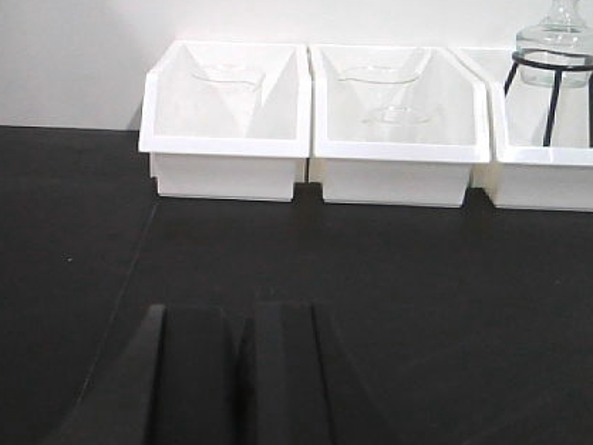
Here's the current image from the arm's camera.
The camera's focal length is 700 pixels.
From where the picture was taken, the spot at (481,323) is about 48.9cm away.
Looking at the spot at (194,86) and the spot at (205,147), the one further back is the spot at (194,86).
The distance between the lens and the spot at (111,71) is 80.0cm.
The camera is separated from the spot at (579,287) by 54.1cm.
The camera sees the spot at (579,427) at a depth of 40.1cm.
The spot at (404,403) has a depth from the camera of 40.8cm.
